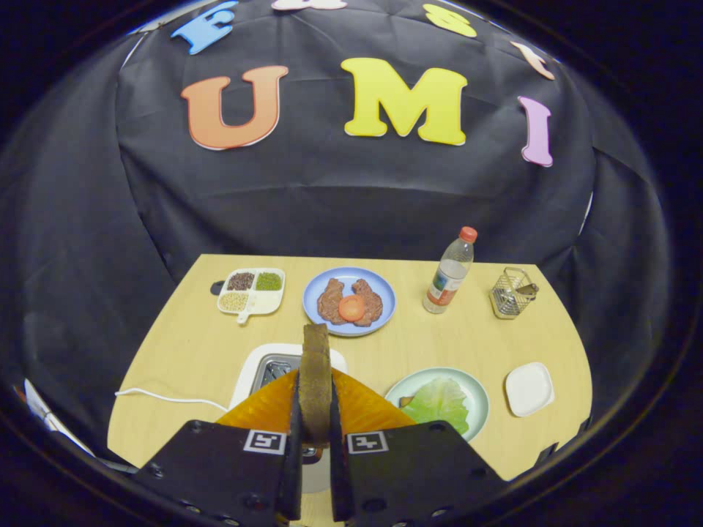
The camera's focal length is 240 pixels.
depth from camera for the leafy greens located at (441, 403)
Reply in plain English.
From where the picture was taken, the leafy greens located at (441, 403) is about 28.3 cm away.
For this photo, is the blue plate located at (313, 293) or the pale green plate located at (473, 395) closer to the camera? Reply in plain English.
Of the blue plate located at (313, 293) and the pale green plate located at (473, 395), the one in front from the camera's view is the pale green plate.
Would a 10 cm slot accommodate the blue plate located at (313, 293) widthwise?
No
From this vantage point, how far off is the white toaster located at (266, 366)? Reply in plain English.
The white toaster located at (266, 366) is at a depth of 23.8 cm.
